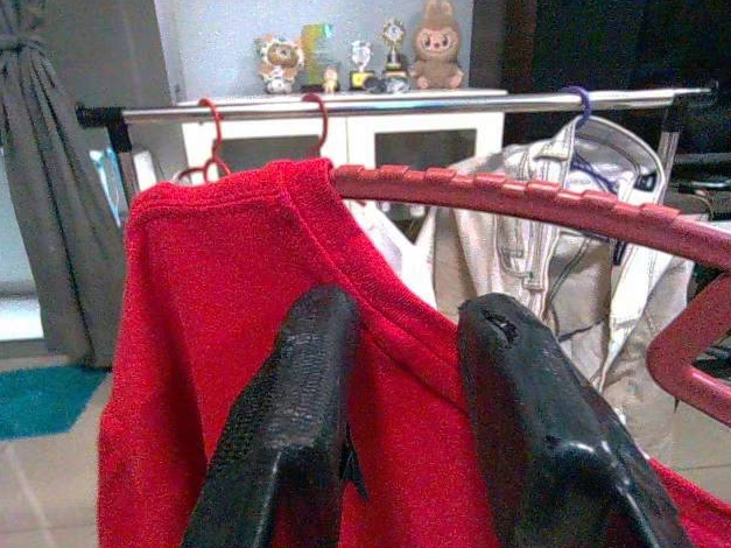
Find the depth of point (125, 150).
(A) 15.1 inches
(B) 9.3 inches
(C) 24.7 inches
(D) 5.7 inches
(C) 24.7 inches
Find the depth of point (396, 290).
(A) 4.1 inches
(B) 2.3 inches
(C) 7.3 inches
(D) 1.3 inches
(A) 4.1 inches
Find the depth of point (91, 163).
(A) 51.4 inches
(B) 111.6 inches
(A) 51.4 inches
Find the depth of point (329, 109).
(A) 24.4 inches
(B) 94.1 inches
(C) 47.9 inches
(A) 24.4 inches
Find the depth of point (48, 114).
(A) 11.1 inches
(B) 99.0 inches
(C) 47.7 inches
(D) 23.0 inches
(C) 47.7 inches
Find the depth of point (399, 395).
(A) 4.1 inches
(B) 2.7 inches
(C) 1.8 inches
(A) 4.1 inches
